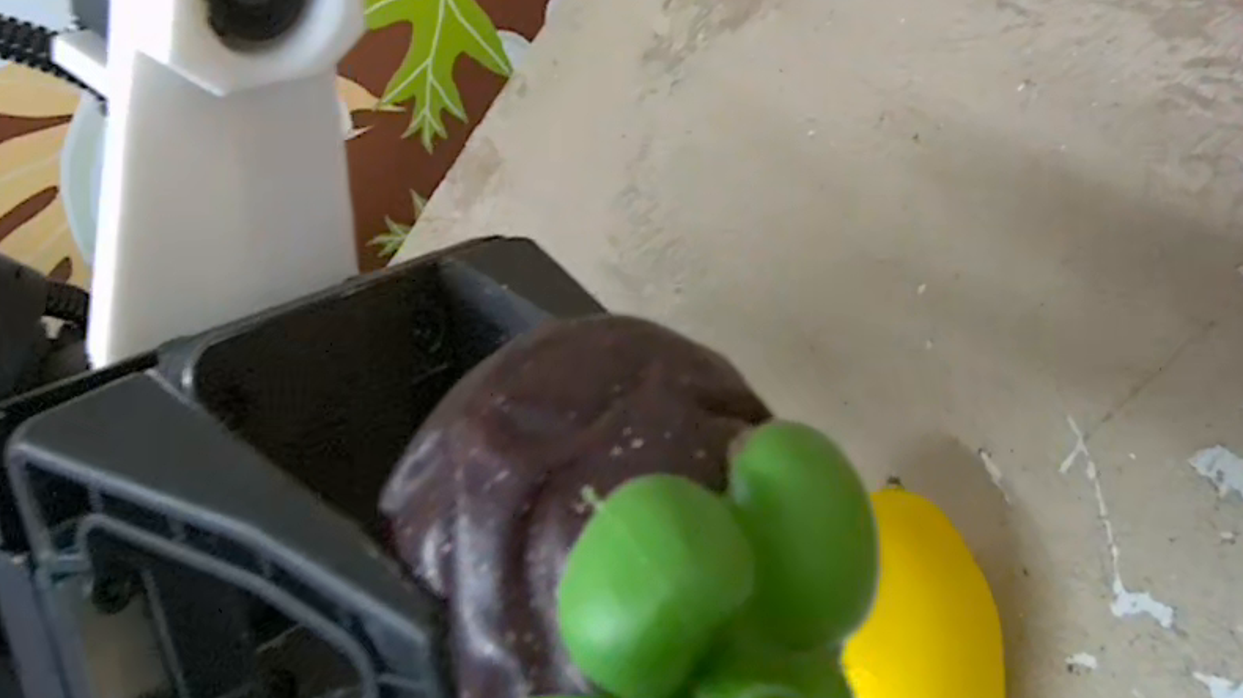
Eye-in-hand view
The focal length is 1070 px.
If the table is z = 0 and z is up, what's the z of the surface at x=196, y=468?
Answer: 0.228 meters
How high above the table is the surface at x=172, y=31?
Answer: 0.252 meters
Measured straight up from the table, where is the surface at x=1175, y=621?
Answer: 0.000 meters
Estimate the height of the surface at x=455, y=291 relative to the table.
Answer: 0.185 meters
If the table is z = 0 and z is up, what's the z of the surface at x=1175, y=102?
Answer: 0.000 meters
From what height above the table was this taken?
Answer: 0.288 meters
